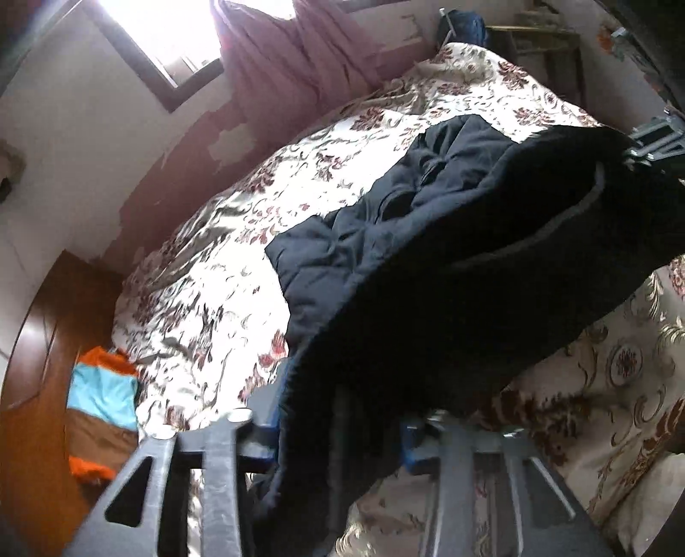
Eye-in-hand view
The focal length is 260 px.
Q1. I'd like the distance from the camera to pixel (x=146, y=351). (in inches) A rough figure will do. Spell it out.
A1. Twenty-eight inches.

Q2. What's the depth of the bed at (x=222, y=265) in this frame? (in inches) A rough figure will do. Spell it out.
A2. Twenty-two inches.

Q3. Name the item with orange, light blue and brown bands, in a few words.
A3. A striped piece of fabric

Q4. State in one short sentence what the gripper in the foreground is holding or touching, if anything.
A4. The gripper is holding a dark, padded garment.

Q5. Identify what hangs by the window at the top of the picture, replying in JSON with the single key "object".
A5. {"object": "pink curtain"}

